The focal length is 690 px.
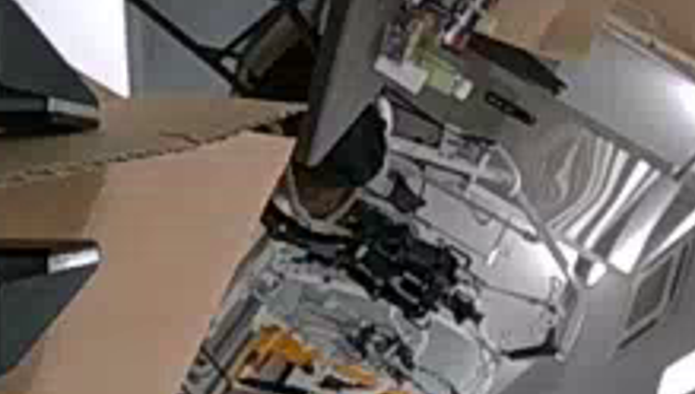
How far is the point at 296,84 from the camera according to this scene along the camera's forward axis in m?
1.807

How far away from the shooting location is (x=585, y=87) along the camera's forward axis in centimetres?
447.8

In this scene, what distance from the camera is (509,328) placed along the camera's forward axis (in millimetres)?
6163

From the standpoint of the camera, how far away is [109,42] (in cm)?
53.4

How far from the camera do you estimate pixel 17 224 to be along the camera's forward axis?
309mm

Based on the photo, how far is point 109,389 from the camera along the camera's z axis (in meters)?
0.403

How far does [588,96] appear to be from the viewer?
4475mm

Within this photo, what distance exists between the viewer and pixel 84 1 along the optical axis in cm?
49.0

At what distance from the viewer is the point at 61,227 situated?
313 millimetres
